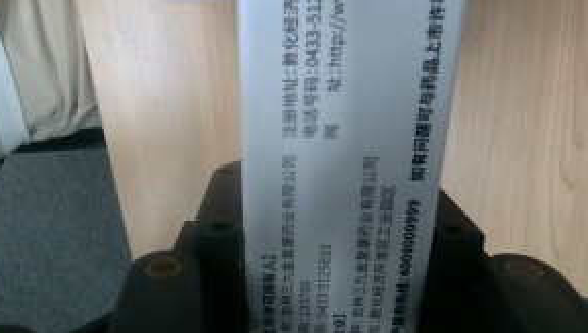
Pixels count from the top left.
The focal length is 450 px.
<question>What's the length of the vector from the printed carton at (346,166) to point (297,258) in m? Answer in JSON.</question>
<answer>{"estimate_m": 0.017}</answer>
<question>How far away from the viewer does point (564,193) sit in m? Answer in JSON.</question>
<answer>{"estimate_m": 0.362}</answer>
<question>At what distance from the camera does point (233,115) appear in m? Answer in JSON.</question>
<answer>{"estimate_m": 0.319}</answer>
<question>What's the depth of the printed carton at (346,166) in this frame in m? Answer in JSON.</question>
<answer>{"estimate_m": 0.065}</answer>
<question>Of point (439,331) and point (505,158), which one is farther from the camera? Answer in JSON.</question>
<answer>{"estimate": "point (505,158)"}</answer>
